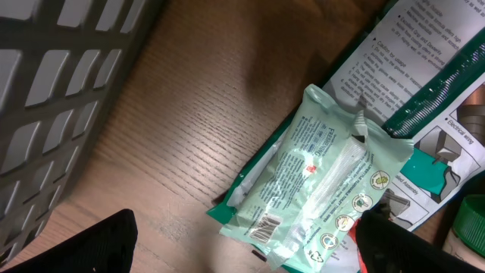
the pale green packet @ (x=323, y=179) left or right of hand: right
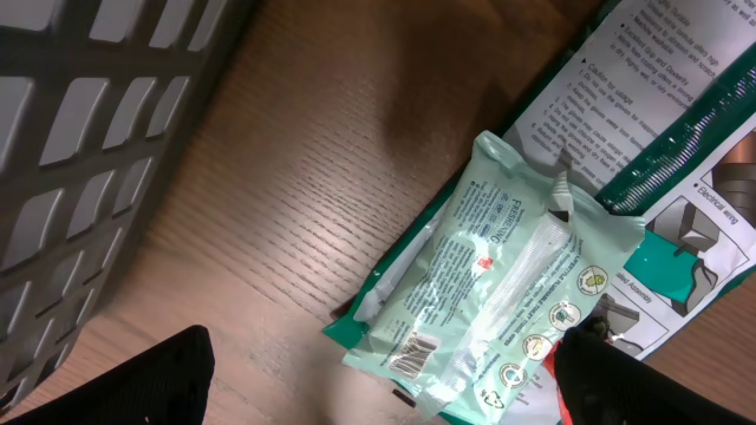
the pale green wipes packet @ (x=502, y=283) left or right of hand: right
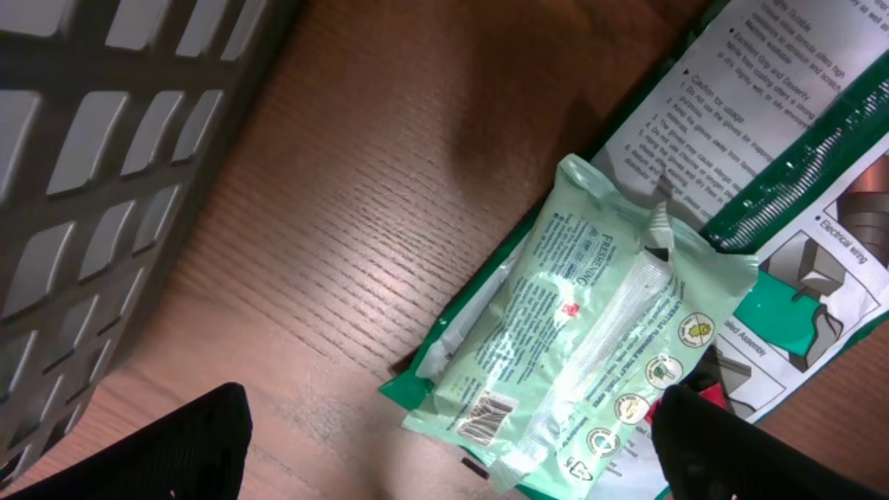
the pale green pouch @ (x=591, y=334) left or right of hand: right
